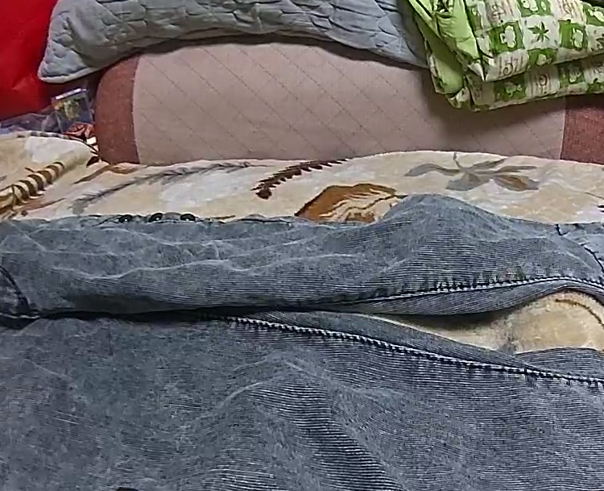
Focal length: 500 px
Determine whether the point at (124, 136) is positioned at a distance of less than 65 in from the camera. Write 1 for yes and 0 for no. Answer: 1
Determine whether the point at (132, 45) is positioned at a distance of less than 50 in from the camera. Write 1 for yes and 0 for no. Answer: 1
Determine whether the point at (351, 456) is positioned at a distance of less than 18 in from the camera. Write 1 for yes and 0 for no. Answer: 1
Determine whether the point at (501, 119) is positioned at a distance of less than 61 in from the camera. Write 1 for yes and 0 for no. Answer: 1
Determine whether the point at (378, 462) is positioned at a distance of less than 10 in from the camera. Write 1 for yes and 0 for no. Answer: 1
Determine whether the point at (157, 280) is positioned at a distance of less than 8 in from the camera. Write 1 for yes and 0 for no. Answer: 0
